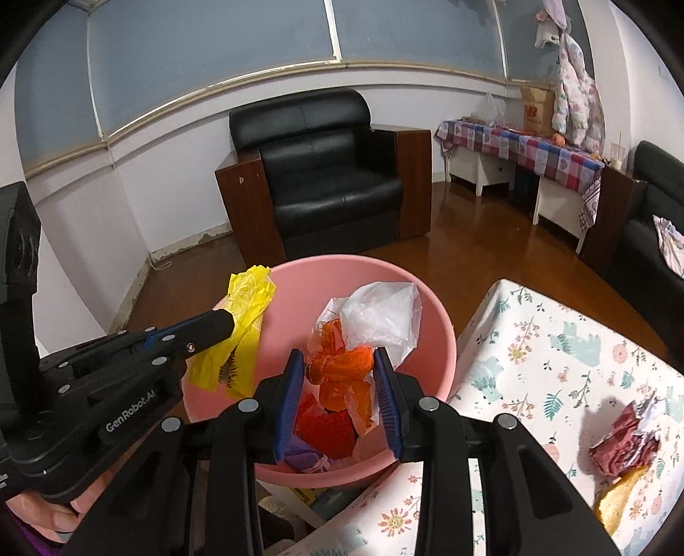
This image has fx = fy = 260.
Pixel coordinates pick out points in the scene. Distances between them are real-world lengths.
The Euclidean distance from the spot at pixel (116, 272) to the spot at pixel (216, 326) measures 1.522 metres.
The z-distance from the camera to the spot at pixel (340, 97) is 1.224 metres.
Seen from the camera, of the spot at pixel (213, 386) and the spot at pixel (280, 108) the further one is the spot at pixel (280, 108).
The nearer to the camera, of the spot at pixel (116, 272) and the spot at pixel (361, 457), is the spot at pixel (361, 457).
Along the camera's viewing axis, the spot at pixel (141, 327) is 1.033 metres out.
